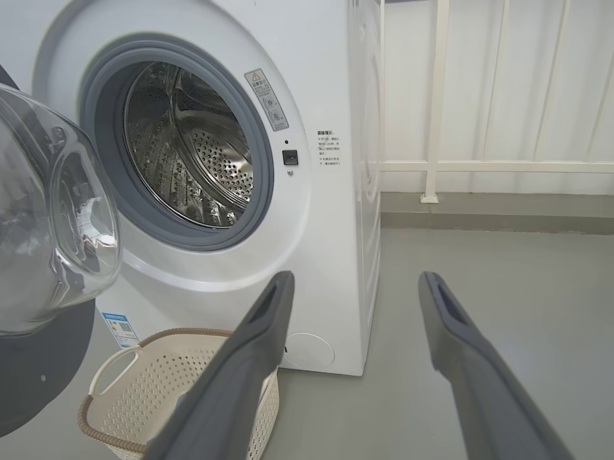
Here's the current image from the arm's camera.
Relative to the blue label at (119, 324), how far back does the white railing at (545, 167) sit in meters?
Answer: 0.33 m
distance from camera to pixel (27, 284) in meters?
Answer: 0.33 m
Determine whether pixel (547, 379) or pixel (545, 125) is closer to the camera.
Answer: pixel (547, 379)
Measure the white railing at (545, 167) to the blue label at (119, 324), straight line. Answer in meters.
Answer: 1.39 m
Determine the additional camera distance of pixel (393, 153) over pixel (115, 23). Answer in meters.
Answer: 0.79 m
